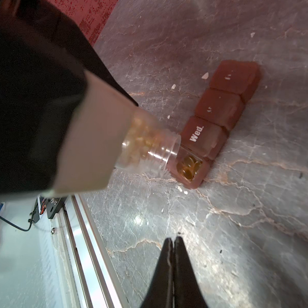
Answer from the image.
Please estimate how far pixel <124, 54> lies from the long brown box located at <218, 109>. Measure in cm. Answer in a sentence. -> Measured in 3D, the distance from pixel <124, 54> to the long brown box located at <218, 109> is 31.1 cm.
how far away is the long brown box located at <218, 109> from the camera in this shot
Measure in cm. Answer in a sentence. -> Seen from the camera, the long brown box located at <218, 109> lies at a depth of 14.6 cm.
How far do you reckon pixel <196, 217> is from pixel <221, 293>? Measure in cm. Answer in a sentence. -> In the real scene, pixel <196, 217> and pixel <221, 293> are separated by 5.3 cm, point to point.
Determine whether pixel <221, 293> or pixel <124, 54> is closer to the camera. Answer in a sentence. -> Checking pixel <221, 293> against pixel <124, 54>, the one with less depth is pixel <221, 293>.
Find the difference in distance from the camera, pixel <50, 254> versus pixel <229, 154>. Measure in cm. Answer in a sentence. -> Seen from the camera, pixel <50, 254> lies further off than pixel <229, 154> by about 16.4 cm.
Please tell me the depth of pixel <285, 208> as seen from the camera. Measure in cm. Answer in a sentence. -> Pixel <285, 208> lies at roughly 11.1 cm from the camera.
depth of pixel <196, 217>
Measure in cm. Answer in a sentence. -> Seen from the camera, pixel <196, 217> lies at a depth of 15.4 cm.
